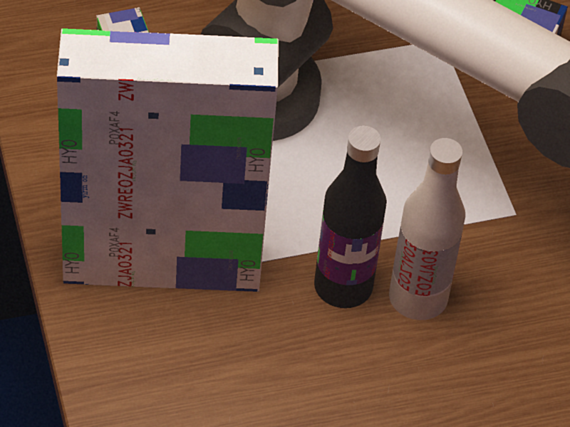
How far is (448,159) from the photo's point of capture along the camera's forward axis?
2002 millimetres

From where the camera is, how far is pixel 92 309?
84.84 inches

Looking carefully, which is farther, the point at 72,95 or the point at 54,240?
the point at 54,240

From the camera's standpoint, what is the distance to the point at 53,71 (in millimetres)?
2344

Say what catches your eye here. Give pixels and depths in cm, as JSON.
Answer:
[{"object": "bottle", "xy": [429, 237], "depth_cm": 206.5}]

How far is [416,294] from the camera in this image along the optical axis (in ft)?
7.02

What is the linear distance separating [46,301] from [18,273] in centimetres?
103.1

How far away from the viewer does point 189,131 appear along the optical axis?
198.2 cm

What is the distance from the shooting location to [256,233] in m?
2.10

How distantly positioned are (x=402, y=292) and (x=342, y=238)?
4.05 inches

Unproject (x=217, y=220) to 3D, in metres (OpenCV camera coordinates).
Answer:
(-0.065, 0.007, 2.086)

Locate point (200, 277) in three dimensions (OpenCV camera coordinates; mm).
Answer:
(-84, 64, 2161)

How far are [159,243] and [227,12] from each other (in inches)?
10.42

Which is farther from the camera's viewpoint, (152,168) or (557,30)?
(557,30)

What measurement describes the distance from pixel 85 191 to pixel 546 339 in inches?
19.15

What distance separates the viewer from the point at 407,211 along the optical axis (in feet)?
6.79

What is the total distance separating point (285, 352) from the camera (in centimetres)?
213.8

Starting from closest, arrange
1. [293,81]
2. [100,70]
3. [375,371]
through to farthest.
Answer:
[100,70] < [375,371] < [293,81]
